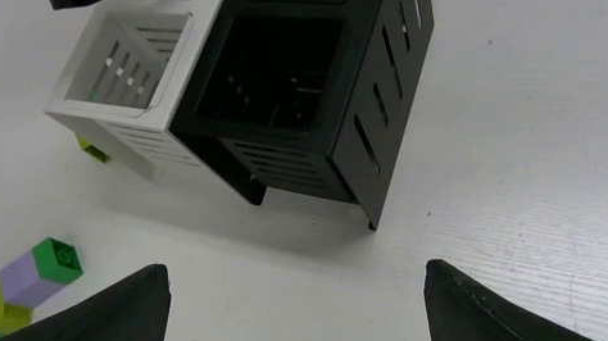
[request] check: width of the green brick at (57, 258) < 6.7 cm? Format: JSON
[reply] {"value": true}
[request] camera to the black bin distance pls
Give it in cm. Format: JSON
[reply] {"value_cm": 38.9}
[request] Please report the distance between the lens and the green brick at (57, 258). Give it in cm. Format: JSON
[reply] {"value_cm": 42.8}
